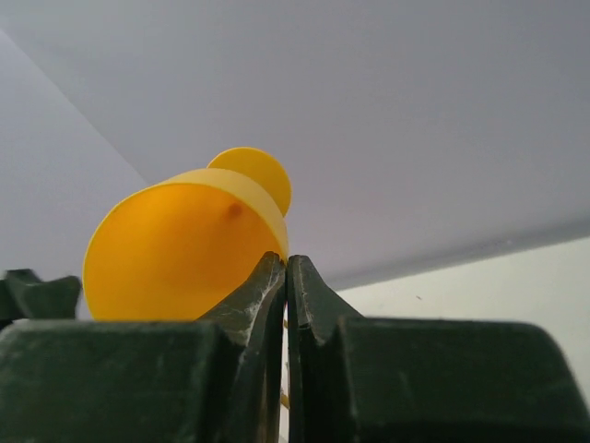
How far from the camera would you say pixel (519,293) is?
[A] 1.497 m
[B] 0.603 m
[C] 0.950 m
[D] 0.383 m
[B] 0.603 m
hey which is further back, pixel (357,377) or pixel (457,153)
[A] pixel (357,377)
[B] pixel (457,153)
[B] pixel (457,153)
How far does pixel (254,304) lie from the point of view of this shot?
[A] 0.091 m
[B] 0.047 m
[A] 0.091 m
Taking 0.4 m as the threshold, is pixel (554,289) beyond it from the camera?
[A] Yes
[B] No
[A] Yes
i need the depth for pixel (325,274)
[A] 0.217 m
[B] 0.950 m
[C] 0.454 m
[B] 0.950 m
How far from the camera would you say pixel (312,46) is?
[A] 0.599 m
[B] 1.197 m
[A] 0.599 m
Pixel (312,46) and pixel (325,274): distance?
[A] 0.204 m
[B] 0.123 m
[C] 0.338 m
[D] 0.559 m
[D] 0.559 m
